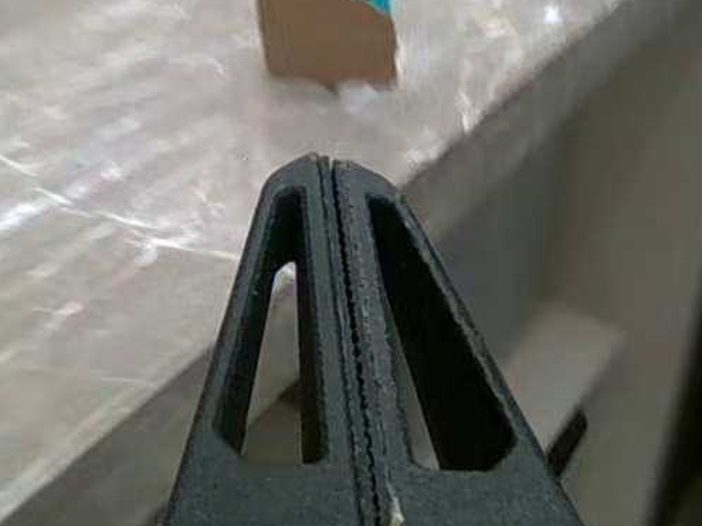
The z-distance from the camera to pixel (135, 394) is 0.214 m.
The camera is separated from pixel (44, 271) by 0.256 m.
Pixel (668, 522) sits 1.019 m from the camera.
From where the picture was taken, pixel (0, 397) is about 0.214 m away.
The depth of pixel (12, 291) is 0.249 m.
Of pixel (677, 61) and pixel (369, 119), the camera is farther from pixel (677, 61).
